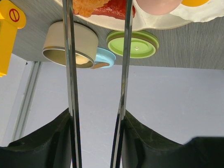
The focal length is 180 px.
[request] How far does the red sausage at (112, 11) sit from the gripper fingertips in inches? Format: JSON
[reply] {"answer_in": 5.6}
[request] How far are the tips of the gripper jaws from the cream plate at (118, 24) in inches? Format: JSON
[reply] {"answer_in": 7.0}
